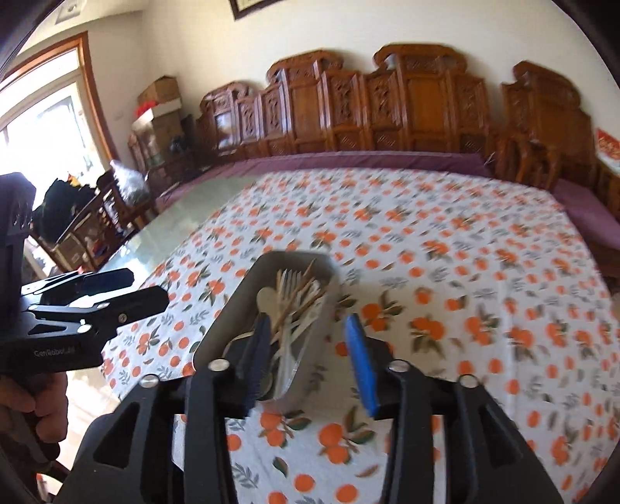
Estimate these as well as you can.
Q1. Of the surface at (410, 275) and the surface at (305, 209), which has the smaller depth? Answer in JSON.
A1. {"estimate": "surface at (410, 275)"}

Q2. Tell me the distance between the camera and the surface at (197, 343). I need it in centimetres. Answer in JSON.
A2. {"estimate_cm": 31.5}

Q3. Compute the depth difference, the surface at (240, 187) minus the surface at (140, 373). I need it in centimetres. Answer in JSON.
A3. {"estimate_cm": 52.0}

Q4. Distance from the surface at (197, 343) to the surface at (410, 275) in centimetres? Answer in JSON.
A4. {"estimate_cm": 33.4}

